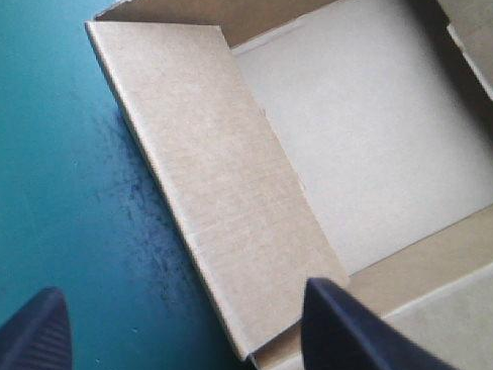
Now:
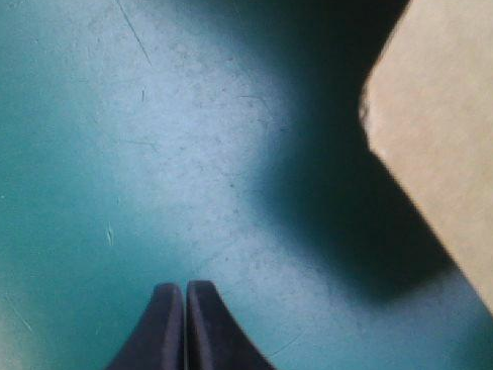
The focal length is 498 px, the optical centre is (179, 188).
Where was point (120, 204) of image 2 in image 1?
out of view
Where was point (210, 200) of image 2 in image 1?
out of view
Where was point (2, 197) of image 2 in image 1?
out of view
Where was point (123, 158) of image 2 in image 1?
out of view
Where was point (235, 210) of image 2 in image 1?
out of view
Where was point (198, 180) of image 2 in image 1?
out of view
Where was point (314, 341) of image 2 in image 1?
out of view
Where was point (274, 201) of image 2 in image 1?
out of view
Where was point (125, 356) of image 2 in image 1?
on the gripper
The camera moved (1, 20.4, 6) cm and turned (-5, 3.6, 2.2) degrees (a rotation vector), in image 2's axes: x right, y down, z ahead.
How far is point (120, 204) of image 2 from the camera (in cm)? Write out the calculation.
In image 1: out of view, so can't triangulate
Depth ≈ 23.4 cm
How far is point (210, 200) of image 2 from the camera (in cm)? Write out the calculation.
In image 1: out of view, so can't triangulate
Depth ≈ 23.5 cm
